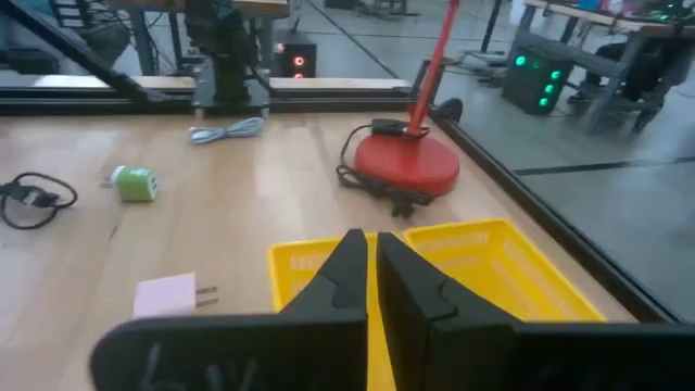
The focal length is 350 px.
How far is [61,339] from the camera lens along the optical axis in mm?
265

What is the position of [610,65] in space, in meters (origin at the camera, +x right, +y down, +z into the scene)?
(2.171, -1.058, 2.867)

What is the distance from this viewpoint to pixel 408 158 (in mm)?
497

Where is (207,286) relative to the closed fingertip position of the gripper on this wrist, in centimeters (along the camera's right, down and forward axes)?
(-13.7, 6.5, 21.1)

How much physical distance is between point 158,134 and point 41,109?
19.0cm

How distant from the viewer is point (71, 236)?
1.156ft

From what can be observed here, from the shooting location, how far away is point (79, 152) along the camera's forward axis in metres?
0.479

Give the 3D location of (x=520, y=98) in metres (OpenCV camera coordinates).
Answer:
(1.715, -0.948, 3.455)

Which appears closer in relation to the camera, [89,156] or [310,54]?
[89,156]

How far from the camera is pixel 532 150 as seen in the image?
107.04 inches

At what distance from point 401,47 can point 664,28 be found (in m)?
2.411

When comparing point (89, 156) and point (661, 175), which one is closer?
point (89, 156)

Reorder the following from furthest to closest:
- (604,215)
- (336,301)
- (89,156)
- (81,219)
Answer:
(604,215), (89,156), (81,219), (336,301)

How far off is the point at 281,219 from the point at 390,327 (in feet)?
1.087

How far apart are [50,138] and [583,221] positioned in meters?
2.329

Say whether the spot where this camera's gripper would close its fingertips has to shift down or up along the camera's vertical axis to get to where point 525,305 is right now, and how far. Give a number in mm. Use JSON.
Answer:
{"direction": "down", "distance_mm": 83}

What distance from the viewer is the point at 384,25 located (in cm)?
496.9

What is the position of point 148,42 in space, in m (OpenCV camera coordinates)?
(-0.993, -0.757, 1.746)

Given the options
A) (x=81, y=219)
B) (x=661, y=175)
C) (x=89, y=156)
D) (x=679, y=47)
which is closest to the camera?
(x=81, y=219)

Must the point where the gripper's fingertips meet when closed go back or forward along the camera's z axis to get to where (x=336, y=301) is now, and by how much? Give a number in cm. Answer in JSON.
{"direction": "back", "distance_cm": 4.6}

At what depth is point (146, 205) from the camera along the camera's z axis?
1.319 ft

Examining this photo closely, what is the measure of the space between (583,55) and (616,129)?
2.602ft

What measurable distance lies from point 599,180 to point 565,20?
197.8cm

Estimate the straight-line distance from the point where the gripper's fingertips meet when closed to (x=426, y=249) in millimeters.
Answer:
235

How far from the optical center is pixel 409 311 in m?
0.071

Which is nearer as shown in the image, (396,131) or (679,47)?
(396,131)

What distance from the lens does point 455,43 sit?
14.861 ft
